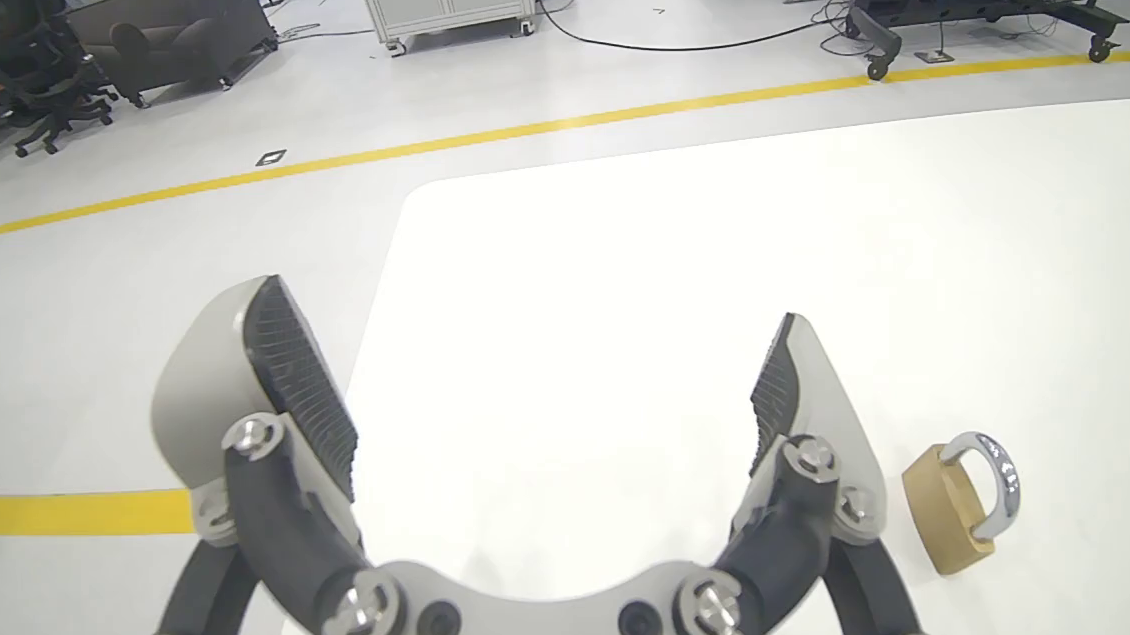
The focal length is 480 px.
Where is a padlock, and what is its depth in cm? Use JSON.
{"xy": [957, 535], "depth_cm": 18.6}
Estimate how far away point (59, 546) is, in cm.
100.3
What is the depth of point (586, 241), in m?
0.39
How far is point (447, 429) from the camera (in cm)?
29.0
